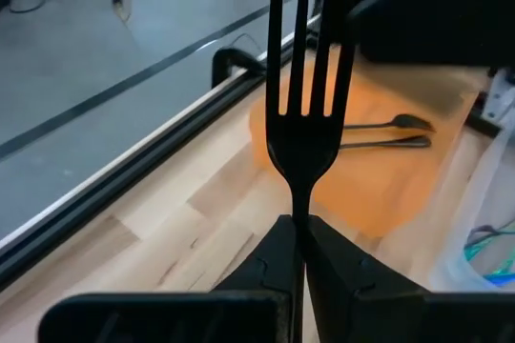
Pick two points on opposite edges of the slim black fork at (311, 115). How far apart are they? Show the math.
Actual span ≈ 2.4 cm
Edge pixels: (266, 114), (343, 117)
Span in pixels = √((343 - 266)² + (117 - 114)²) = 77 px
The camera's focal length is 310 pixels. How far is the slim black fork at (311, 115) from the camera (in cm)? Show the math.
Distance = focal length × actual span / span in pixels = 310 × 2.4 / 77 = 9.7 cm
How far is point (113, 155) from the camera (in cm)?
136.1
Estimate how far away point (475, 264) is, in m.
0.307
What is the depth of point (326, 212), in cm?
32.4
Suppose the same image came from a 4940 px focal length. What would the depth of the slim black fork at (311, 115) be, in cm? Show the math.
Distance = focal length × actual span / span in pixels = 4940 × 2.4 / 77 = 154.0 cm
